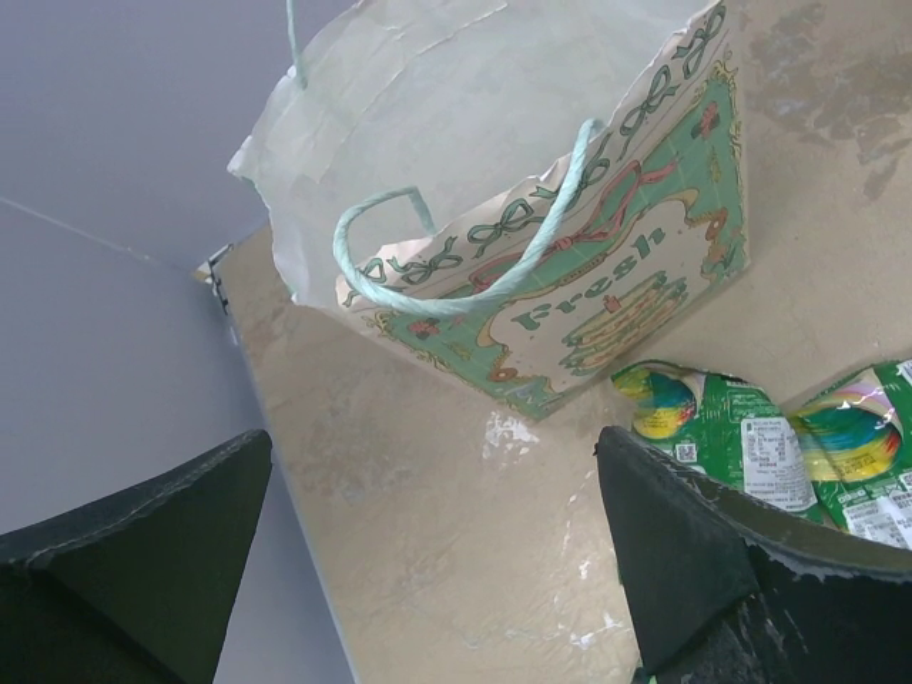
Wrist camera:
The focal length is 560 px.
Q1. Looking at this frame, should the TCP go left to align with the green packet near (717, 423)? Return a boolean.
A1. false

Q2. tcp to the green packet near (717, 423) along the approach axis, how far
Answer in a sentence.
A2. Along the gripper's pointing direction, the green packet near (717, 423) lies ahead of the fingertips by 116mm.

